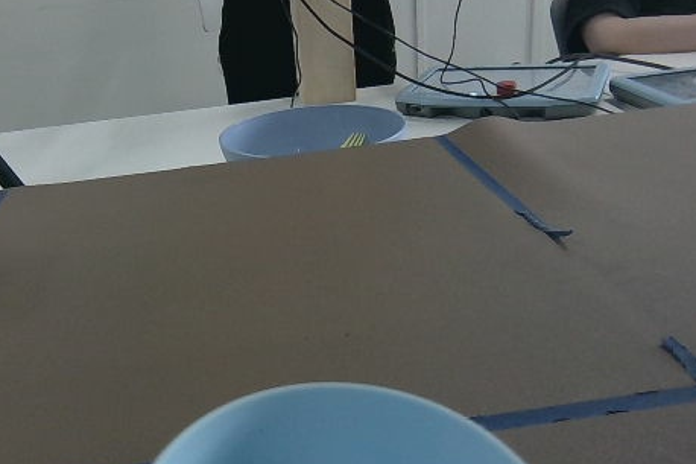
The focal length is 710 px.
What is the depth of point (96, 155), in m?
1.082
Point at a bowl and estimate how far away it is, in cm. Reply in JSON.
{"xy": [297, 130], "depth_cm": 81.7}
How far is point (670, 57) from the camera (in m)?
1.295
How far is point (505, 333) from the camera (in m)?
0.351
